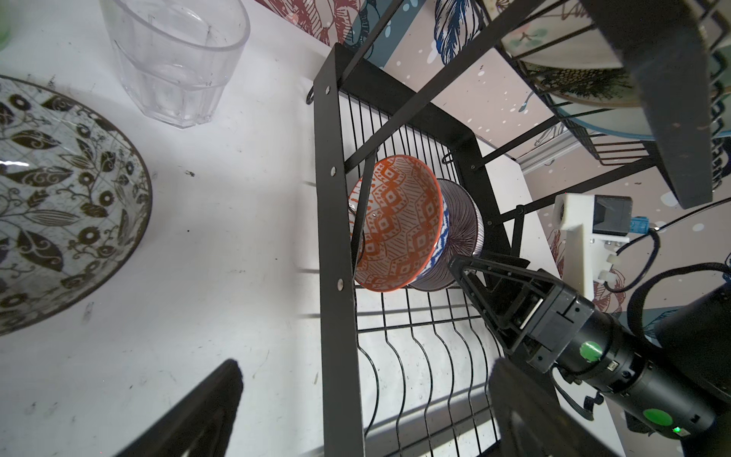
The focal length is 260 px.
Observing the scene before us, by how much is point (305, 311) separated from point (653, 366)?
11.02 inches

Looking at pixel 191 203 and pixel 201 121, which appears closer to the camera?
pixel 191 203

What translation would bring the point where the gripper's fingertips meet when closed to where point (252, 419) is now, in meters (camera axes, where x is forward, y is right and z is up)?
(0.089, -0.078, -0.080)

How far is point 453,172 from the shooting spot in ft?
1.456

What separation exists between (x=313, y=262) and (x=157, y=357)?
0.129m

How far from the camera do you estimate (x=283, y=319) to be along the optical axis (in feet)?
0.717

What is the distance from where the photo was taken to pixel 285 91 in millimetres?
311

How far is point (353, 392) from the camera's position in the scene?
6.37 inches

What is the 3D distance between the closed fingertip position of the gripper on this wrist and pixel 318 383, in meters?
0.149

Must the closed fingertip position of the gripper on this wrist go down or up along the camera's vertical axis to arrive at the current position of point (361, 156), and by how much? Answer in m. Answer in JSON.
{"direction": "up", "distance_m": 0.101}

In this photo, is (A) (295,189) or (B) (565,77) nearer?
(B) (565,77)

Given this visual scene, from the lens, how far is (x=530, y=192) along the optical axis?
0.791 metres

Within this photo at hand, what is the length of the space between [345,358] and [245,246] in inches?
4.77

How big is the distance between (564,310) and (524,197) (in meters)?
0.578

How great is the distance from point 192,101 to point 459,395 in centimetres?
38.1

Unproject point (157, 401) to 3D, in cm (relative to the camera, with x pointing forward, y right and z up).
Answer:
(15.8, -12.8, -10.3)

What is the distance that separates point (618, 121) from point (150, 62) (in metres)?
0.314

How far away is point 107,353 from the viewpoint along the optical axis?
153 millimetres

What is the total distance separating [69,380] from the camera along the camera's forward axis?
0.142m

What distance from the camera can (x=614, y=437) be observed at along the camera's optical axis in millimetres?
509

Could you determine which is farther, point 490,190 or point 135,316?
point 490,190

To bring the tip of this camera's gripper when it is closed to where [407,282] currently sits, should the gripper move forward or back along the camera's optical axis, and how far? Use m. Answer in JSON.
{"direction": "forward", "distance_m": 0.109}

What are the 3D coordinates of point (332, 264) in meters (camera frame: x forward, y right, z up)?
(0.208, -0.025, -0.031)

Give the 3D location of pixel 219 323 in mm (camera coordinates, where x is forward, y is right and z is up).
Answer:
(191, -107, -70)

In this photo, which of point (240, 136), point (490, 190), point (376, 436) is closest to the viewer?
point (376, 436)

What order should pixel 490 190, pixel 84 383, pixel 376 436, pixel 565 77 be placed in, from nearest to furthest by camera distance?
pixel 84 383, pixel 565 77, pixel 376 436, pixel 490 190

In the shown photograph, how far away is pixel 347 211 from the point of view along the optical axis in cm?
20.3
